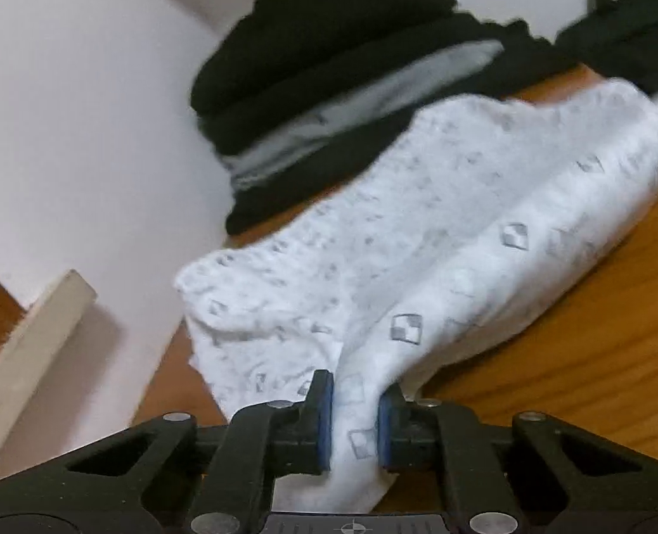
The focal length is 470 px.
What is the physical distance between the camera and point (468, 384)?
0.190 meters

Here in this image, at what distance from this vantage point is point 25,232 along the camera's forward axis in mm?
315

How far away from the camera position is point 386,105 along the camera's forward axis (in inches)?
18.99

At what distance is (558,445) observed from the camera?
7.7 centimetres

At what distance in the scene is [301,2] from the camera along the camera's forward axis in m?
0.540

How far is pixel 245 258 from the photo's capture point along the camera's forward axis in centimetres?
29.2

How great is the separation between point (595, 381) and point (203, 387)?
0.245 m

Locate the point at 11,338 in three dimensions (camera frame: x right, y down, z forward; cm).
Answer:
(-20.7, 4.5, 25.8)

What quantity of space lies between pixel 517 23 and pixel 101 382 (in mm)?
652

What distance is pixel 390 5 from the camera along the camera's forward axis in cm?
45.1

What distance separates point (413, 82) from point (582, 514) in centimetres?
47.5

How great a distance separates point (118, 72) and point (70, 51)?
68mm

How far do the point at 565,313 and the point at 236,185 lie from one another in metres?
0.450

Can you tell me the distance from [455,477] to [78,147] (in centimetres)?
43.1

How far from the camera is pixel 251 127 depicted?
538mm

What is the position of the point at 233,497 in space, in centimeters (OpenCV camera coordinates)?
(-1.5, 3.5, 6.7)

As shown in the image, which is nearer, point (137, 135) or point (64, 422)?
point (64, 422)

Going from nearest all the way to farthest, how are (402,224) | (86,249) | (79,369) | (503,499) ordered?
(503,499) → (402,224) → (79,369) → (86,249)

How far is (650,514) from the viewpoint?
50mm

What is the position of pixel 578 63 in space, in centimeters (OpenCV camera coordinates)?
(23.7, -19.8, 38.5)

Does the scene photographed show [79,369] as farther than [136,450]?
Yes

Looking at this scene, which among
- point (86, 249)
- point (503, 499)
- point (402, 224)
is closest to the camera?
point (503, 499)
